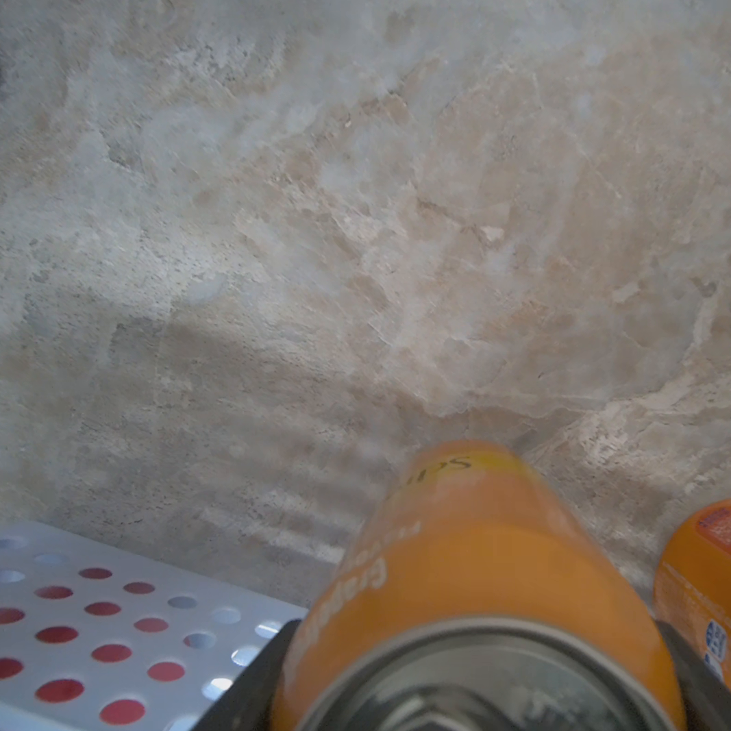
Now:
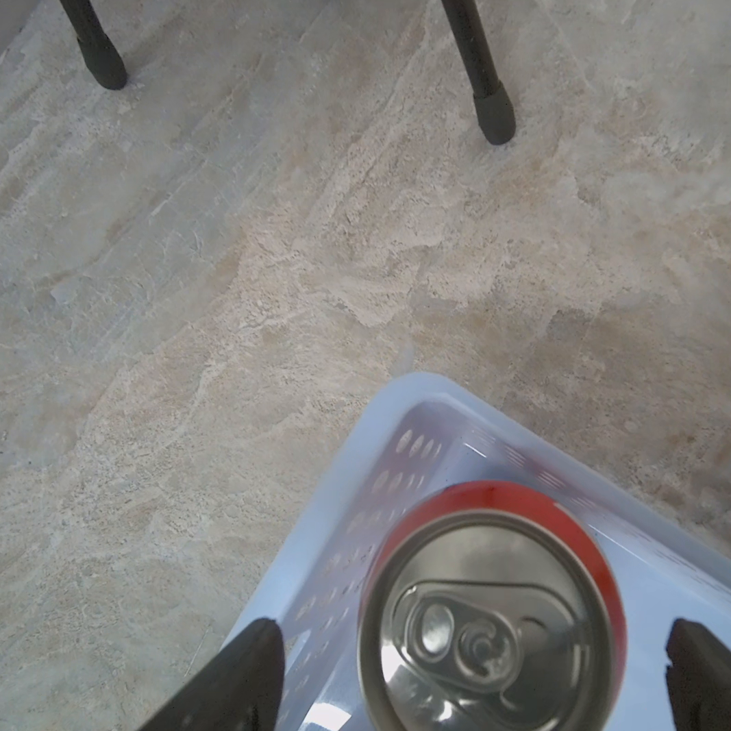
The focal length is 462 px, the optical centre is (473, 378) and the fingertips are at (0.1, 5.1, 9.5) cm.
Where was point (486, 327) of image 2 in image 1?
[29, 369]
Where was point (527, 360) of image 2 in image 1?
[93, 401]
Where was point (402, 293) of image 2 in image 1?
out of view
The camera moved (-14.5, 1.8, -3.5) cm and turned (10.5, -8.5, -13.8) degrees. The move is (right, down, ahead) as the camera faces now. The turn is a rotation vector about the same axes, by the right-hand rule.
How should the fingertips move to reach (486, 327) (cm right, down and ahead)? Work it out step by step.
Same point in image 1: (29, 369)
Lens distortion: small
Corrected for the turn = (29, 369) rotated by (-10.5, 8.5, 13.8) degrees = (150, 364)
Parallax in x = 150 - 486 = -336 px
Pixels from centre = 150 - 473 = -323 px
Depth = (focal length × move right - pixels from centre × move ahead) / parallax = (462 × (-14.5) - (-323) × (-3.5)) / (-336) = (-6699 - 1130.5) / (-336) = -7829.5 / (-336) = 23.3 cm
Right of the camera ≈ 0.7 cm
Down from the camera ≈ -2.4 cm
Offset = (right, down, depth) - fingertips = (0.7, -2.4, 23.3) - (0.1, 5.1, 9.5) = (0.6, -7.5, 13.8) cm
If I closed now, would that point be between the fingertips? no
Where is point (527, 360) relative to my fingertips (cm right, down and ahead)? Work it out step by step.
Same point in image 1: (93, 401)
Lens distortion: small
Corrected for the turn = (93, 401) rotated by (-10.5, 8.5, 13.8) degrees = (189, 404)
Parallax in x = 189 - 527 = -338 px
Pixels from centre = 189 - 473 = -284 px
Depth = (focal length × move right - pixels from centre × move ahead) / parallax = (462 × (-14.5) - (-284) × (-3.5)) / (-338) = (-6699 - 994) / (-338) = -7693 / (-338) = 22.8 cm
Right of the camera = (x - centre x) × depth / focal length = (527 - 473) × 22.8 / 462 = 2.7 cm
Down from the camera = (y - centre y) × depth / focal length = (360 - 378) × 22.8 / 462 = -0.9 cm
Offset = (right, down, depth) - fingertips = (2.7, -0.9, 22.8) - (0.1, 5.1, 9.5) = (2.6, -6.0, 13.3) cm
If I closed now, would that point be between the fingertips? no
